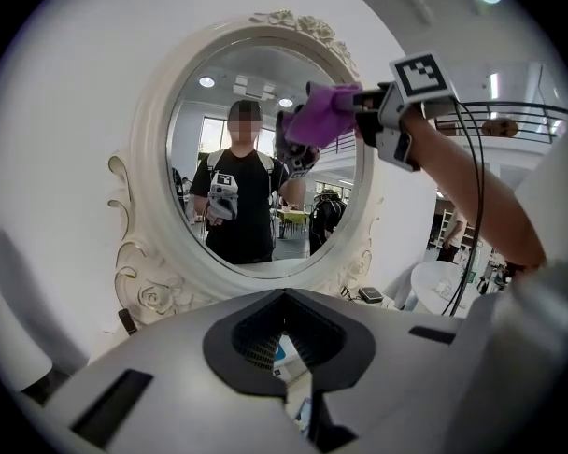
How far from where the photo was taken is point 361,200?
1.173ft

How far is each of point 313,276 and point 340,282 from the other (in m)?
0.122

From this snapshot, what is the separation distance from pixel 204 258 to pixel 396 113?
13.49 inches

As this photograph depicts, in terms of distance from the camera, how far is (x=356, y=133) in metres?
0.226

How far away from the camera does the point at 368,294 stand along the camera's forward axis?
38.7 cm

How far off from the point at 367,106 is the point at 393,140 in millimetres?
64

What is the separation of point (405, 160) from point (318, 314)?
219 millimetres

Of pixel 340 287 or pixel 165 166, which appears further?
pixel 340 287

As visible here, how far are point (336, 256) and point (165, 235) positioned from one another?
1.204 feet

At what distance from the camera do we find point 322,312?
7.1cm

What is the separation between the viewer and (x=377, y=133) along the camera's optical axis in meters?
0.167

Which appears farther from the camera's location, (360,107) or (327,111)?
(327,111)

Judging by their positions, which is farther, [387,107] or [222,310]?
[387,107]

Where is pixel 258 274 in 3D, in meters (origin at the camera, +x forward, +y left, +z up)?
(0.302, 0.057, -0.105)

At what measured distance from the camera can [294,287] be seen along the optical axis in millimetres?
306

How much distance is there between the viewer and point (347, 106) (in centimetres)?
17.4

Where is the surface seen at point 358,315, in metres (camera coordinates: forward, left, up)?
(0.064, -0.040, -0.048)

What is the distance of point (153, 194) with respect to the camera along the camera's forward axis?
14.8 centimetres

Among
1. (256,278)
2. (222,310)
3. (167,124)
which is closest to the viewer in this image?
(222,310)

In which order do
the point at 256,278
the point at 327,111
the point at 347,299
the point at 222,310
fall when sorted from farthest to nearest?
1. the point at 347,299
2. the point at 256,278
3. the point at 327,111
4. the point at 222,310

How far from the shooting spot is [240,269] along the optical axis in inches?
11.16

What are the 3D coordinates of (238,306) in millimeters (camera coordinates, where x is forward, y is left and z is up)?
(77, 27, -48)

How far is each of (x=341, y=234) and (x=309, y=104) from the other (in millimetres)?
315
